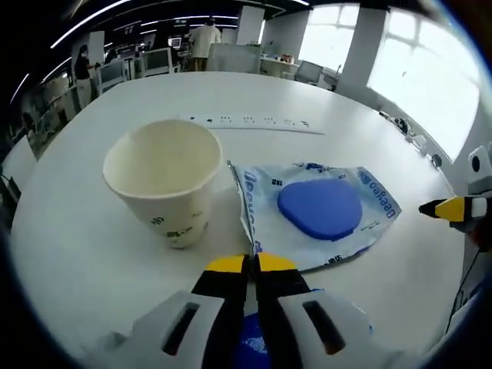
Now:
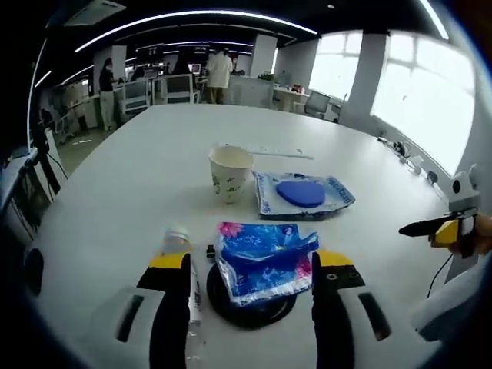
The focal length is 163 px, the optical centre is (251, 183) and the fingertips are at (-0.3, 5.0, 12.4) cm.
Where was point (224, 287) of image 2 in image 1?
out of view
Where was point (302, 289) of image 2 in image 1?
out of view
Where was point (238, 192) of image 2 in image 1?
[193, 232]
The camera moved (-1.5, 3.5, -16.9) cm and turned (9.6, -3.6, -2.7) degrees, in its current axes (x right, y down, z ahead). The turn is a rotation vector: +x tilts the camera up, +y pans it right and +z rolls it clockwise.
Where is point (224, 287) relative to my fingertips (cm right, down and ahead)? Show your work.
Same point in image 1: out of view, so can't triangulate
Depth by eye ≈ 15.3 cm
Right of the camera ≈ -3.1 cm
Down from the camera ≈ 11.7 cm
From the fingertips = (right, down, depth) − fingertips = (-3.1, 11.7, 15.3) − (-0.3, 5.0, 12.4) = (-2.8, 6.7, 2.9) cm
If I closed now, would that point be between the fingertips? no
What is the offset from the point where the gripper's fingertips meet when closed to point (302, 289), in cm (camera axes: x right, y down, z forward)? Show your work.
Same point in image 1: out of view, so can't triangulate
Depth by eye ≈ 16.4 cm
Right of the camera ≈ 6.4 cm
Down from the camera ≈ 13.3 cm
From the fingertips = (right, down, depth) − fingertips = (6.4, 13.3, 16.4) − (-0.3, 5.0, 12.4) = (6.7, 8.3, 4.0) cm
If I closed now, would that point be between the fingertips? no
